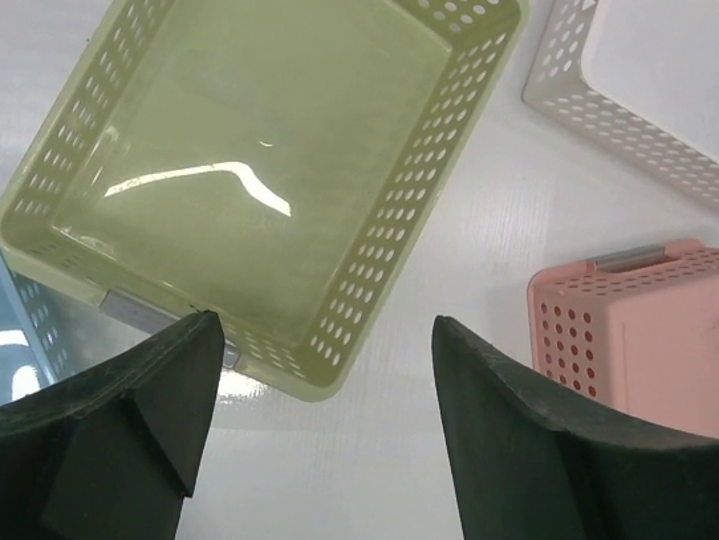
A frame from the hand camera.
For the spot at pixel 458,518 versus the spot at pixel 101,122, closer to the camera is the spot at pixel 101,122.
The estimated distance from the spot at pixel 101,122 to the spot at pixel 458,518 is 16.6 inches.
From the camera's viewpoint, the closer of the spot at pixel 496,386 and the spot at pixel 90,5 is the spot at pixel 496,386.
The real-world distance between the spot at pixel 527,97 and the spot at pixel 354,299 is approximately 9.1 inches.
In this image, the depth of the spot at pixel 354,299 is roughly 13.8 inches.
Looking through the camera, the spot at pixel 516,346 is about 18.0 inches away.
